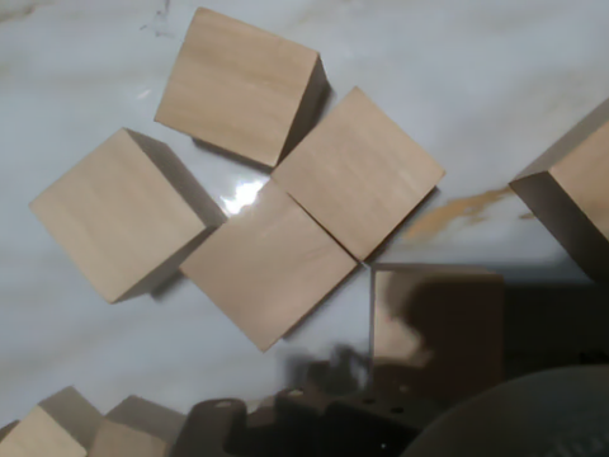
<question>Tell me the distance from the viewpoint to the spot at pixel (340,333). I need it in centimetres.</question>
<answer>26.8 centimetres.</answer>
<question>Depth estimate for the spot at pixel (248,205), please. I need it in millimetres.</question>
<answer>223 millimetres.</answer>
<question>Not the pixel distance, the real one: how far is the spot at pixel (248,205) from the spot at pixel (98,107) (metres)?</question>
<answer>0.103 metres.</answer>
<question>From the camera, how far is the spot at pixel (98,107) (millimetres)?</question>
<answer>278 millimetres.</answer>
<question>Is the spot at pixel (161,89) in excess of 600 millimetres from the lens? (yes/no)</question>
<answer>No.</answer>
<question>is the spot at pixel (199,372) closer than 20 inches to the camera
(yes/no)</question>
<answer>Yes.</answer>
